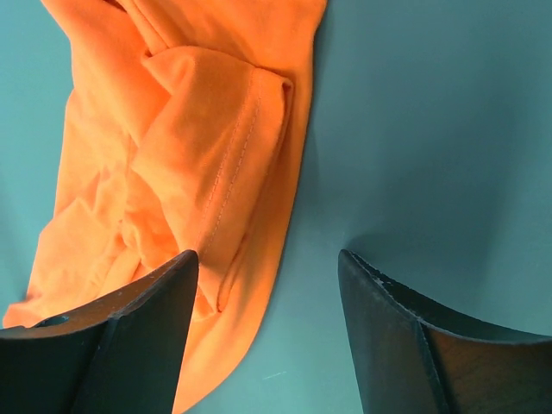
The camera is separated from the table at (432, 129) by 115 millimetres.
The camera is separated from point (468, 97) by 106 millimetres.
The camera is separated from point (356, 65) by 122 millimetres.
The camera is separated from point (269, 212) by 156 millimetres.
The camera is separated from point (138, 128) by 146 millimetres.
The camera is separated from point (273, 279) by 176 millimetres.
